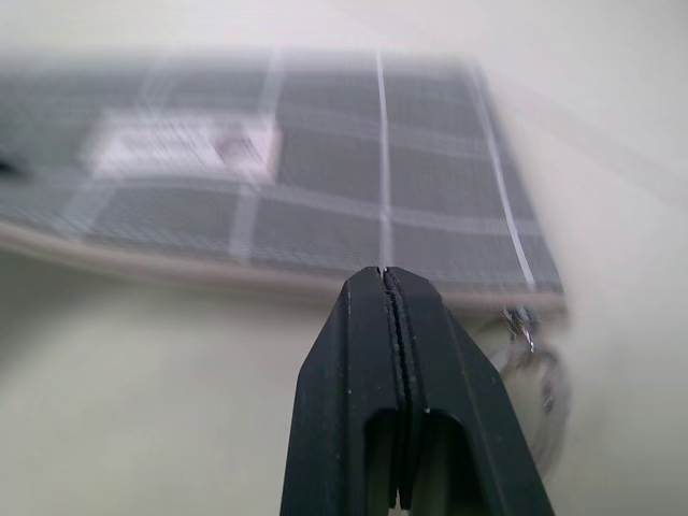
- I'd like the distance from the camera to the surface at (487,372). I need it in mm.
= 64
- Tell me how far into the scene the surface at (157,208) sits, measured from the camera. I need it in mm.
= 115
- The surface at (382,243): more than 200 mm from the lens or not?
= No
